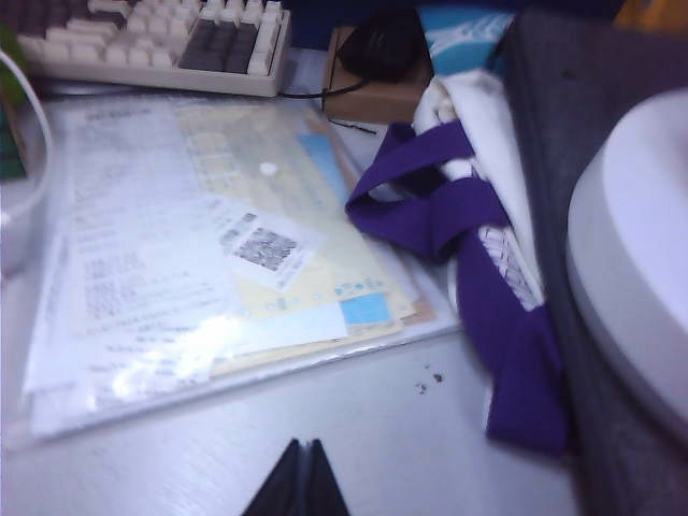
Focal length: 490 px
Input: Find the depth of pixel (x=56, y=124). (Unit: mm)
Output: ~384 millimetres
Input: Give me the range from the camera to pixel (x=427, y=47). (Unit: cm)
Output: ~47.3 centimetres
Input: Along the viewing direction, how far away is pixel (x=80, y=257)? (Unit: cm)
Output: ~27.1 centimetres
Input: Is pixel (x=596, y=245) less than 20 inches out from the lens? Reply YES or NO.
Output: YES
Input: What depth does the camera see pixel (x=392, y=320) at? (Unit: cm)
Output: ~26.2 centimetres
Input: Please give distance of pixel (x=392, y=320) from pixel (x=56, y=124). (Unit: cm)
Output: ~31.2 centimetres
